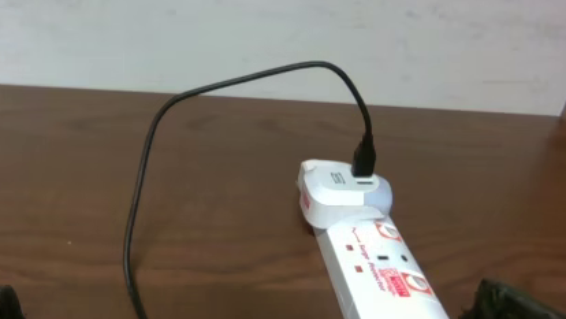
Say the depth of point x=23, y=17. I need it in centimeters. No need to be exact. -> The camera is 53cm from point x=23, y=17.
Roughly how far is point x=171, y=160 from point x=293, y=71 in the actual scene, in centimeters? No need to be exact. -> They're about 24cm apart.
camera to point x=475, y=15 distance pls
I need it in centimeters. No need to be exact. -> 62cm or so.
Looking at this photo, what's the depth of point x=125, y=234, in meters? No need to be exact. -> It's roughly 0.35m from the lens.
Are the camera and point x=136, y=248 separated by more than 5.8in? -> Yes.
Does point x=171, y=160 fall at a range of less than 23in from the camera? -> Yes.
